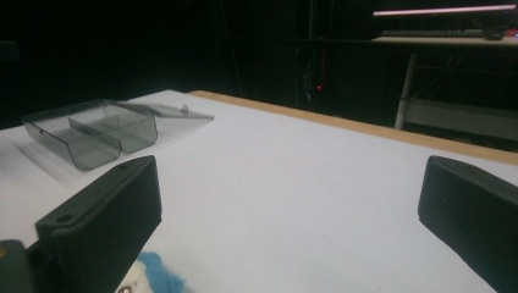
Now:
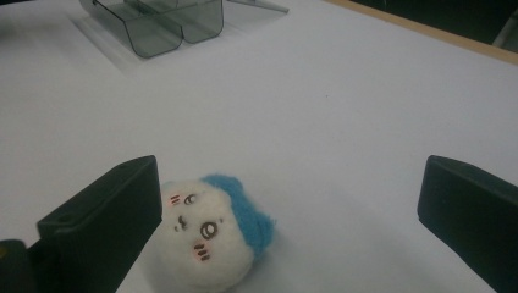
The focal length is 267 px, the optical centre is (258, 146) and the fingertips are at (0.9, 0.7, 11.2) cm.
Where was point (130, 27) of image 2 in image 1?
[72, 147]
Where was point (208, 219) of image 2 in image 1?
[125, 284]
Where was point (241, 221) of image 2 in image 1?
[152, 281]
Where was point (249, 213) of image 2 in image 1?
[161, 275]
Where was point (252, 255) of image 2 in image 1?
out of view
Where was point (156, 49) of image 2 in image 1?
[97, 161]
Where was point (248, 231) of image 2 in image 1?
[158, 288]
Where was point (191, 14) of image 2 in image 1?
[130, 129]
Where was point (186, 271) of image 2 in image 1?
out of view
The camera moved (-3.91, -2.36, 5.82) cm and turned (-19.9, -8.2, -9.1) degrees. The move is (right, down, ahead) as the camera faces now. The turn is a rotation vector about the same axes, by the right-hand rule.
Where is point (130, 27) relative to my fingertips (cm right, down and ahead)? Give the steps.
Same point in image 1: (72, 147)
Lens distortion: small
With the camera's turn undone = (72, 147) rotated by (19.9, 8.2, 9.1) degrees = (122, 28)
Parallax in x = 122 − 130 = -8 px, too small to triangulate
Estimated depth ≈ 27.2 cm
Right of the camera ≈ -13.3 cm
Down from the camera ≈ -12.3 cm
From the fingertips = (right, down, depth) − fingertips = (-13.3, -12.3, 27.2) − (0.9, 0.7, 11.2) = (-14.2, -13.0, 16.0) cm
Between the fingers? no
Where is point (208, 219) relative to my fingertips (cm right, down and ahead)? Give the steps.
Same point in image 1: (125, 284)
Lens distortion: small
With the camera's turn undone = (125, 284) rotated by (19.9, 8.2, 9.1) degrees = (169, 161)
Parallax in y = 161 − 219 = -58 px
Pixels from centre = 161 − 146 = 15 px
Depth = (focal length × move down − pixels from centre × move ahead) / parallax = (267 × (-2.36) − 15 × 5.82) / (-58) = (-630.12 − 87.3) / (-58) = -717.42 / (-58) = 12.4 cm
Right of the camera = (x − centre x) × depth / focal length = (208 − 258) × 12.4 / 267 = -2.3 cm
Down from the camera = (y − centre y) × depth / focal length = (219 − 146) × 12.4 / 267 = 3.4 cm
From the fingertips = (right, down, depth) − fingertips = (-2.3, 3.4, 12.4) − (0.9, 0.7, 11.2) = (-3.2, 2.7, 1.2) cm
Between the fingers? no
